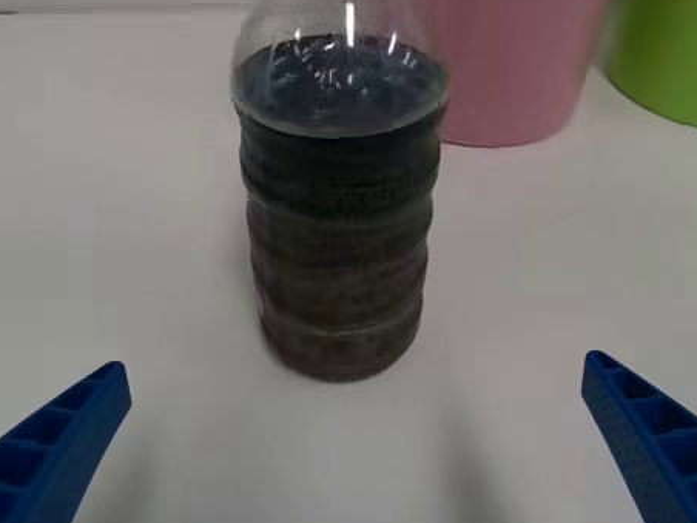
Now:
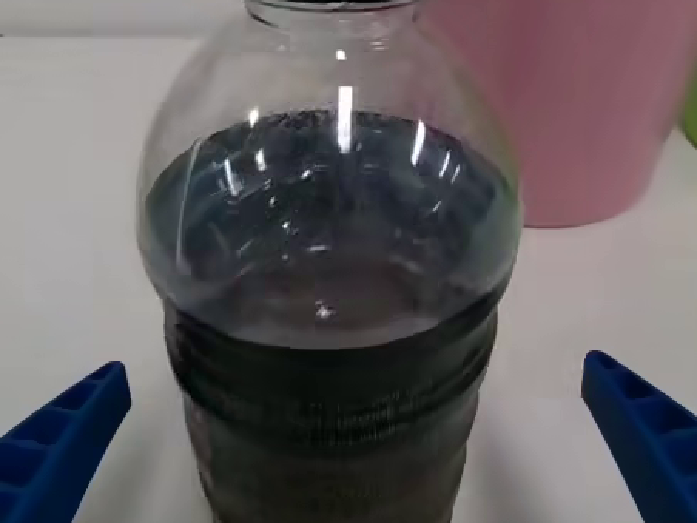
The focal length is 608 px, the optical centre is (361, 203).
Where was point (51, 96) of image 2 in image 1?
[79, 58]
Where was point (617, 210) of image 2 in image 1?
[549, 134]
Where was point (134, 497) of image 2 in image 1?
[199, 317]
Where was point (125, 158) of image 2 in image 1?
[152, 104]
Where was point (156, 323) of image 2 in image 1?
[197, 216]
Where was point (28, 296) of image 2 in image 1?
[94, 202]
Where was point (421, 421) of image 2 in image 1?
[398, 198]
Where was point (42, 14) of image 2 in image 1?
out of view
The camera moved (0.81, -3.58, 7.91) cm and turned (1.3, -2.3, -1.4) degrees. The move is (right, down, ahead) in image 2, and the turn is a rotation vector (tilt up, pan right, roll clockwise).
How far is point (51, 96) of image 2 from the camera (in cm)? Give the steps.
Same point in image 1: (79, 58)
Lens distortion: small
Without the rotation = (79, 58) rotated by (-1.3, 2.3, 1.4) degrees = (113, 68)
Shift in x = 113 - 51 = 62 px
Pixels from centre = 113 - 361 = -248 px
Depth = (focal length * move right - pixels from centre * move ahead) / shift = (608 * 0.81 - (-248) * 7.91) / 62 = (492.48 - (-1961.68)) / 62 = 2454.16 / 62 = 39.6 cm
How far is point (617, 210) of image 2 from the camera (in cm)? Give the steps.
Same point in image 1: (549, 134)
Lens distortion: small
Without the rotation = (549, 134) rotated by (-1.3, 2.3, 1.4) degrees = (577, 152)
Shift in y = 152 - 210 = -58 px
Pixels from centre = 152 - 203 = -51 px
Depth = (focal length * move down - pixels from centre * move ahead) / shift = (608 * (-3.58) - (-51) * 7.91) / (-58) = (-2176.64 - (-403.41)) / (-58) = -1773.23 / (-58) = 30.6 cm
